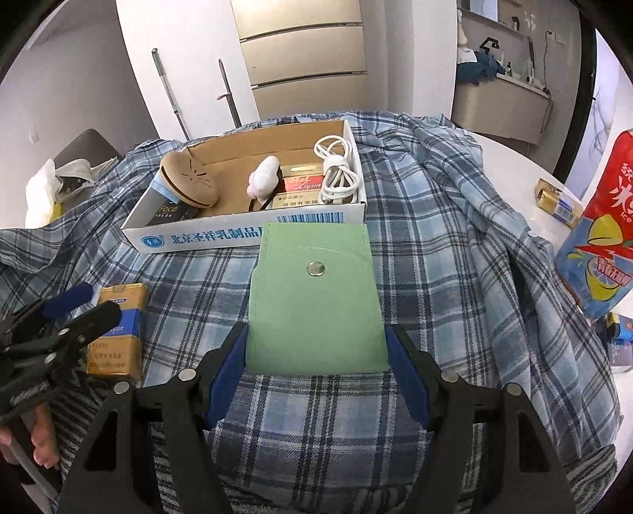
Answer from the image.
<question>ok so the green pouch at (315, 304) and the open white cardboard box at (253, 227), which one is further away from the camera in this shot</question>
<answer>The open white cardboard box</answer>
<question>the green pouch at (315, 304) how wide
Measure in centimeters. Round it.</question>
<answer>~7 cm</answer>
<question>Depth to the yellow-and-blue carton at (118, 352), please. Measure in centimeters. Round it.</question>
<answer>~13 cm</answer>
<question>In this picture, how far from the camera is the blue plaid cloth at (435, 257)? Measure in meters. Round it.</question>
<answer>~0.18 m</answer>
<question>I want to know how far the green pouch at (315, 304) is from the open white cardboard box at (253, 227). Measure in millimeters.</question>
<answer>~94 mm</answer>
